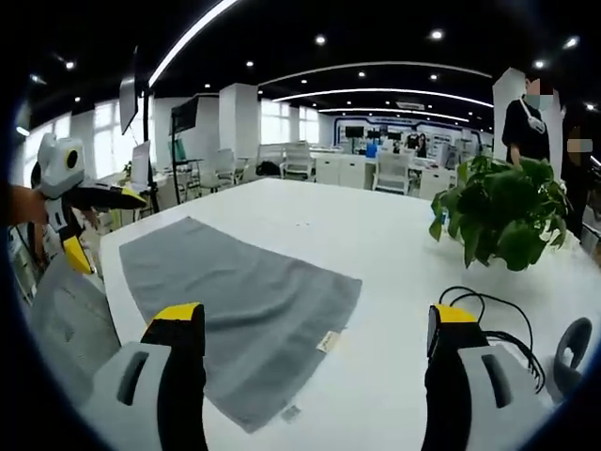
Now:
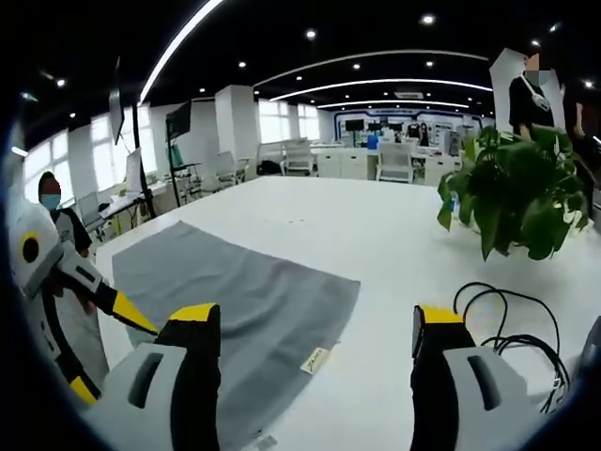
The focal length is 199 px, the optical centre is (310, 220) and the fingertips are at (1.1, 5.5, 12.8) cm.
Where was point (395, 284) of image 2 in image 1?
[391, 284]
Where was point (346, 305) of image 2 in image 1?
[351, 299]
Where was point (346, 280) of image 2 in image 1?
[350, 278]
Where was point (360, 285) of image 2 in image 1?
[362, 283]
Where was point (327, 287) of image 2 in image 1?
[334, 283]
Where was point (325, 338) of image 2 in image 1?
[334, 325]
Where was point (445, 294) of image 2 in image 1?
[432, 294]
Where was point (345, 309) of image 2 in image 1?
[349, 302]
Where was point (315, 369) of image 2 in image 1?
[328, 348]
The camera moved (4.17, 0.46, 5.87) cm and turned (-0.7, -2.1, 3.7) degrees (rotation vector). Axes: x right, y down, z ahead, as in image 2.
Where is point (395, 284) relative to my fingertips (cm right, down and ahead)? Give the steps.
In image 1: (391, 284)
Lens distortion: small
With the camera's turn undone = (391, 284) rotated by (0.7, 2.1, -3.7) degrees = (403, 277)
Shift in x = 403 - 395 = 8 px, too small to triangulate
Depth ~ 31.1 cm
Right of the camera ~ 14.8 cm
Down from the camera ~ 11.1 cm
Offset = (right, down, depth) - fingertips = (14.8, 11.1, 31.1) - (1.1, 5.5, 12.8) = (13.7, 5.6, 18.3) cm
Is that point where the fingertips would close? no
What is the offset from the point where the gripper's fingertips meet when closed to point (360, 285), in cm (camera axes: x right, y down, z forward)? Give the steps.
In image 1: (362, 283)
Lens distortion: small
With the camera's turn undone = (362, 283) rotated by (0.7, 2.1, -3.7) degrees = (374, 277)
Shift in x = 374 - 360 = 14 px
Pixels from centre = 374 - 310 = 64 px
Depth = (focal length * move right - pixels from centre * move ahead) / shift = (199 * 4.17 - 64 * 5.87) / 14 = (829.83 - 375.68) / 14 = 454.15 / 14 = 32.4 cm
Right of the camera ~ 8.6 cm
Down from the camera ~ 11.2 cm
Offset = (right, down, depth) - fingertips = (8.6, 11.2, 32.4) - (1.1, 5.5, 12.8) = (7.5, 5.7, 19.6) cm
Is that point where the fingertips would close? no
